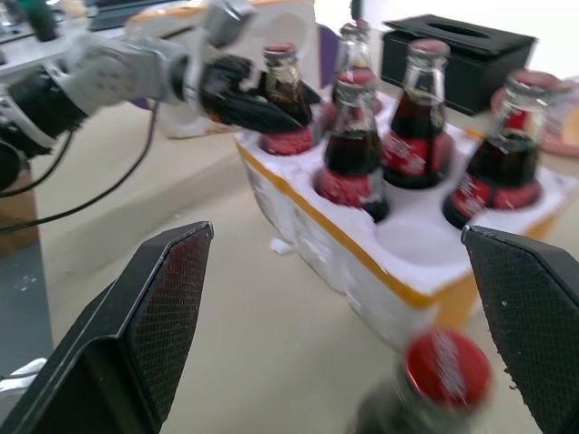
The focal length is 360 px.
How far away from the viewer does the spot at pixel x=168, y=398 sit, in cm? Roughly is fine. 7
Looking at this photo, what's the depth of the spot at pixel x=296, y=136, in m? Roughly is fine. 0.33
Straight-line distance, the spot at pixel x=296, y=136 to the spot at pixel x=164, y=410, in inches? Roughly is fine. 11
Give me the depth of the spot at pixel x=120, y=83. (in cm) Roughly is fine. 34
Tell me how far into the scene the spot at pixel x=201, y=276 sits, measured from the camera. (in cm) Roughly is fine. 9
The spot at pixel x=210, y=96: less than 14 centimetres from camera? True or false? false
